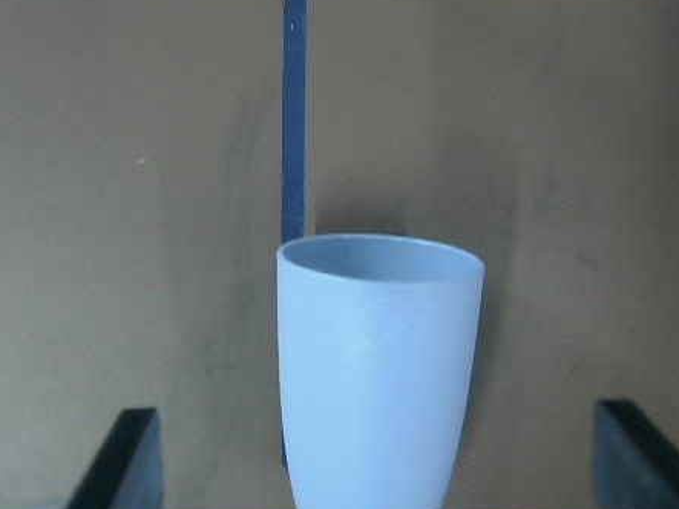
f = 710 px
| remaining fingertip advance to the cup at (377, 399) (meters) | 0.08 |
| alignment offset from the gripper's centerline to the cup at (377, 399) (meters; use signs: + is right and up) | (0.01, -0.03) |
